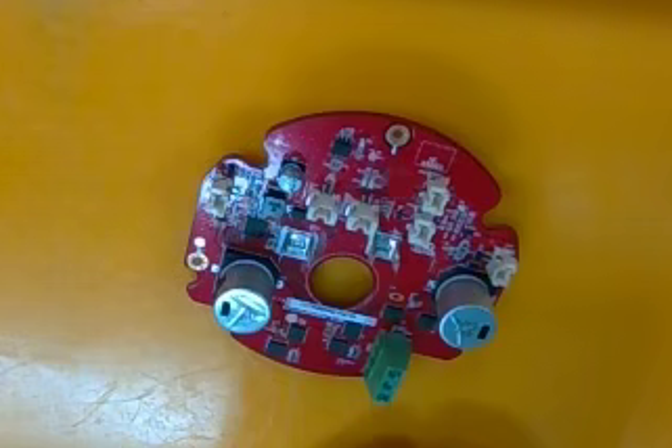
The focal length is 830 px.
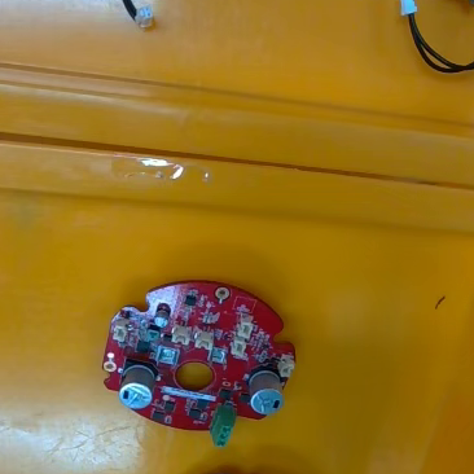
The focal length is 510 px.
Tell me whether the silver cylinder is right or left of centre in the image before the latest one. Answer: right
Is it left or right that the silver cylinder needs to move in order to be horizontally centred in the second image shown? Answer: right
